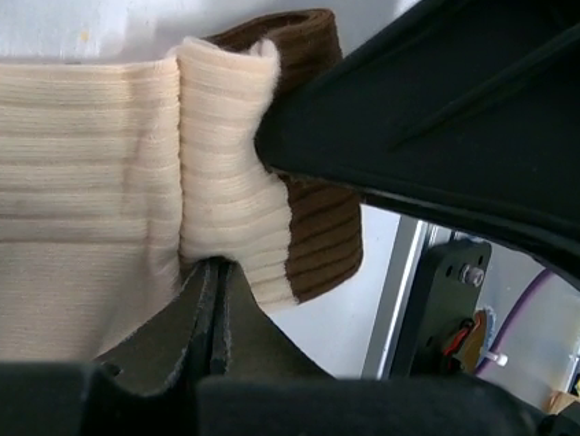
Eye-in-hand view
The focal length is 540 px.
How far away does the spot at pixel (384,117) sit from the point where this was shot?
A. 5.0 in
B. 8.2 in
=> A
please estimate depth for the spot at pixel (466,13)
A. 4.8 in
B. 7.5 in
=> A
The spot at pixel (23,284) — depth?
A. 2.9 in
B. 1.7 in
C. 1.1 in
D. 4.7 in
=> D
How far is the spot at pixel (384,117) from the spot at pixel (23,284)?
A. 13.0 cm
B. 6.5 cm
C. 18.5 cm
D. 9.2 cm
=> D
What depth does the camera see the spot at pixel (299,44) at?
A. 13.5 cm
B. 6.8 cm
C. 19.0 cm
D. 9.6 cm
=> A
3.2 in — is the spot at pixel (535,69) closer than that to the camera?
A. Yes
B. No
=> B
